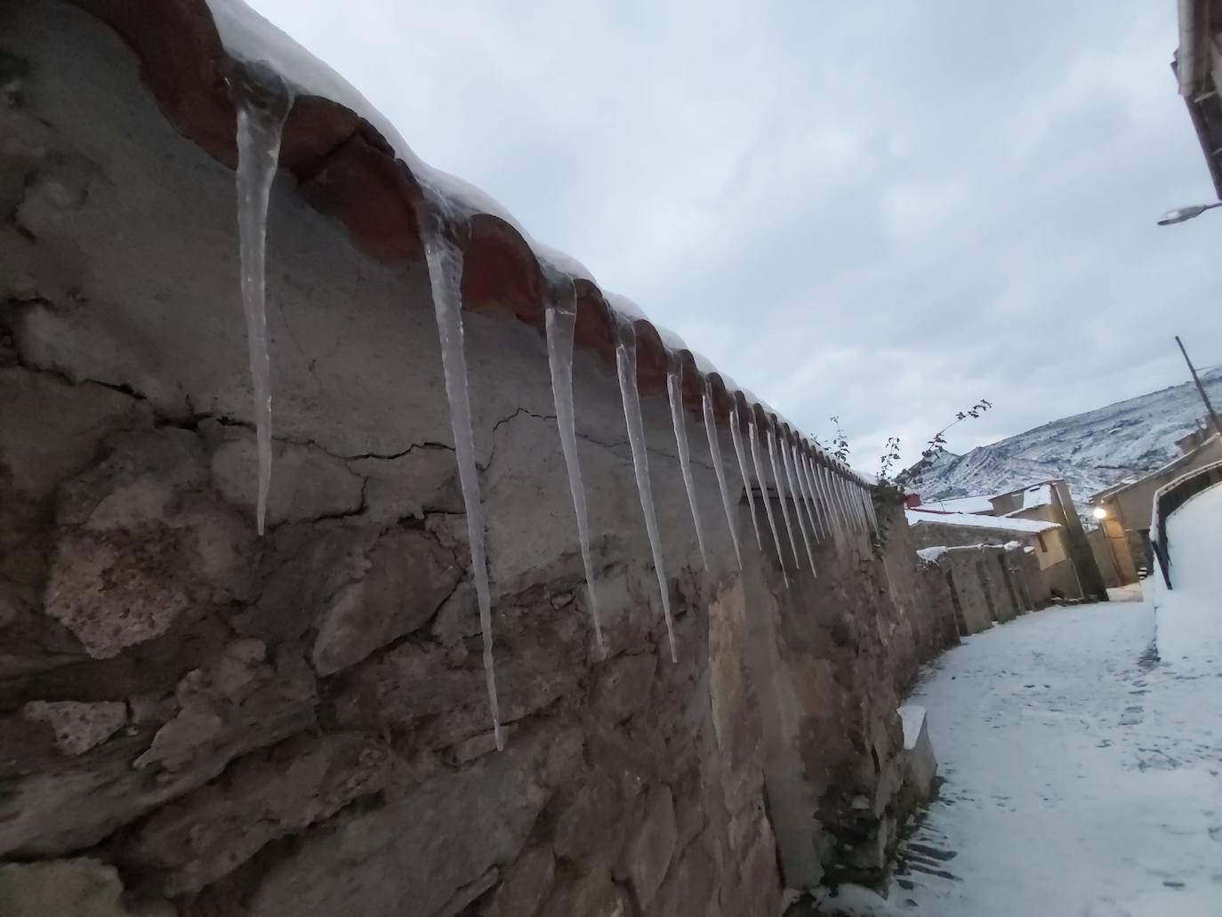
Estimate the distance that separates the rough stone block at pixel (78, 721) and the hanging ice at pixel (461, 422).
around 19.0 inches
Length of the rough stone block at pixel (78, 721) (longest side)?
around 4.0 inches
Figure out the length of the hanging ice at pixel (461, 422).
around 24.5 inches
